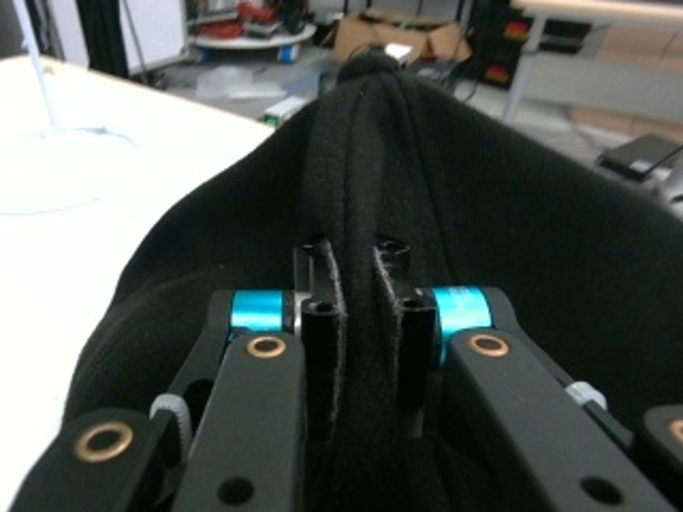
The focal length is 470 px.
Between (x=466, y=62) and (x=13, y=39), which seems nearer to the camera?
(x=13, y=39)

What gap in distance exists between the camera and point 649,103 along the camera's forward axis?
1626mm

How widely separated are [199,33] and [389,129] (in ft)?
9.700

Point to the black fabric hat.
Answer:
(509, 214)

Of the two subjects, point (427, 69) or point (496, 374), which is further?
point (427, 69)

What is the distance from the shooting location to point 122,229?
27.8 cm

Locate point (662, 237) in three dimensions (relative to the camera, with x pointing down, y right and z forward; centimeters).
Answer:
(-0.4, 6.7, 10.3)

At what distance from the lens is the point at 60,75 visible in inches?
19.43

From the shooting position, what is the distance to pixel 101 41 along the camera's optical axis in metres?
1.201

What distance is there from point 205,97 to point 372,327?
2.369m

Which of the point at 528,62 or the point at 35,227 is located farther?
the point at 528,62

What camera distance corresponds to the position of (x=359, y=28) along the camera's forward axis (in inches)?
99.00

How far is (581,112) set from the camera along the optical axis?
2.330 m

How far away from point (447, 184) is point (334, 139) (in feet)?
0.101

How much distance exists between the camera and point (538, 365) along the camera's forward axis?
6.9cm

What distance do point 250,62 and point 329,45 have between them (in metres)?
0.642

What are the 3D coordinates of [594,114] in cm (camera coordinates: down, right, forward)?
(-67.2, 118.8, 230.3)

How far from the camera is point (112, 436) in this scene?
5.4cm
